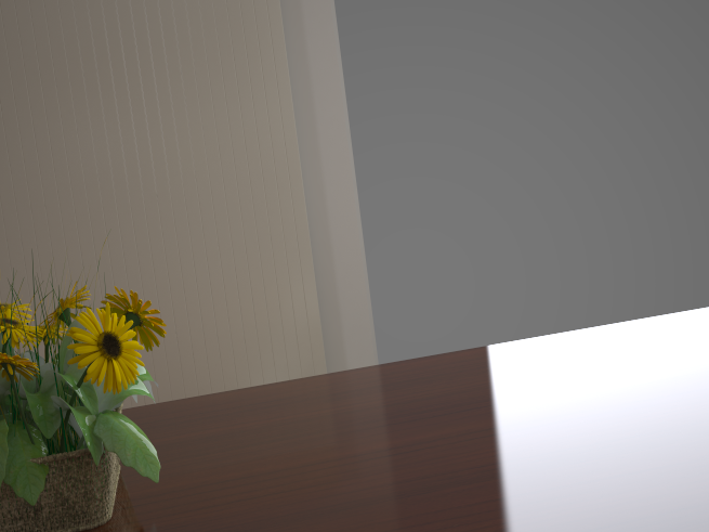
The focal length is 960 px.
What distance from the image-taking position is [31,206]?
3664mm

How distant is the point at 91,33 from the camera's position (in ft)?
11.8

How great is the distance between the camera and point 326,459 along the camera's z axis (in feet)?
3.55

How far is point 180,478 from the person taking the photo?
109 cm

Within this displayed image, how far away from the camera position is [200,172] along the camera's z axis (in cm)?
373

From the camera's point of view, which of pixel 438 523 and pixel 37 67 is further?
pixel 37 67

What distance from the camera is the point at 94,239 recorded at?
3.72 meters

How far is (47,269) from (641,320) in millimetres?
2760

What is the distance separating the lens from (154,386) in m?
3.84

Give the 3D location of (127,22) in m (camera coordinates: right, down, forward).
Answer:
(-0.86, -0.92, 3.60)

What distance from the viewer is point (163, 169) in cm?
371

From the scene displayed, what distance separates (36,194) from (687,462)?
10.3 feet

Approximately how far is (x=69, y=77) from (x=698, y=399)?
3.03 metres

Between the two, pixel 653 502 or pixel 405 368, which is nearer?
pixel 653 502

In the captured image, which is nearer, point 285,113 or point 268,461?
point 268,461

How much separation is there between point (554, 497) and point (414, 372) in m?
0.47

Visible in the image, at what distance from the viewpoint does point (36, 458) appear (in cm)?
96

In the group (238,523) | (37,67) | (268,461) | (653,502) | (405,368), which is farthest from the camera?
(37,67)

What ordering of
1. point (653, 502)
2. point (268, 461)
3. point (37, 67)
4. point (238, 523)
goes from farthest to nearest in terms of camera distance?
point (37, 67) → point (268, 461) → point (238, 523) → point (653, 502)

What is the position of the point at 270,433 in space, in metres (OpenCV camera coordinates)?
(-0.10, 0.20, 1.19)

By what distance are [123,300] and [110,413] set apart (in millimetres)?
155

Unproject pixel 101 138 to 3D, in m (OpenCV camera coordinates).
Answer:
(-0.96, -0.49, 3.66)

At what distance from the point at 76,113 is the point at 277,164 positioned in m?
0.77
